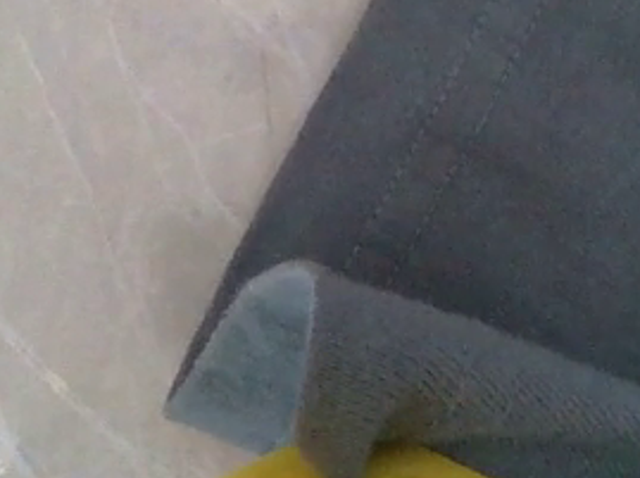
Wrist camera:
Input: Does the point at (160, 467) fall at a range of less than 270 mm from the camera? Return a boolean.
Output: true
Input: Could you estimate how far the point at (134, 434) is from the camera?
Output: 13.8 cm
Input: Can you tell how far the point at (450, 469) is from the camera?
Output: 8.4 cm
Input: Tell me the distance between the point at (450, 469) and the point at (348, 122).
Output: 5.8 cm
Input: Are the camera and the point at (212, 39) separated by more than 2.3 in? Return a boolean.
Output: true
